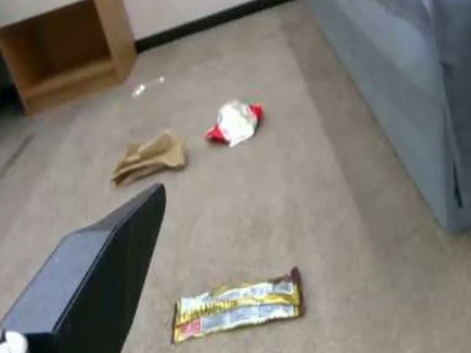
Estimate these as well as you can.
How broad is the red-and-white wrapper seen at <238, 119>?
1) 7.7 in 2) 3.9 in 3) 15.1 in 4) 2.0 in
2
The snack wrapper seen at <225, 308> and the red-and-white wrapper seen at <238, 119>: which one is nearer to the camera?
1) the snack wrapper 2) the red-and-white wrapper
1
Estimate the physical length of the snack wrapper seen at <225, 308> from the picture.
1) 11.6 in 2) 7.8 in
2
